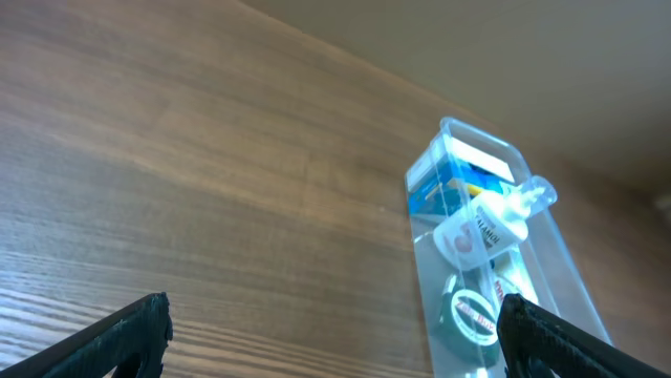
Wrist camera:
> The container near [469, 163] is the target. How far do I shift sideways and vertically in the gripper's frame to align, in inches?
right by 6.2, down by 3.0
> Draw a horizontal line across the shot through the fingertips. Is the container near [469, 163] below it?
no
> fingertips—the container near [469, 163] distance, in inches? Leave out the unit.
13.9
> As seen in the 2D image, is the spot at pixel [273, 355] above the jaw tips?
no
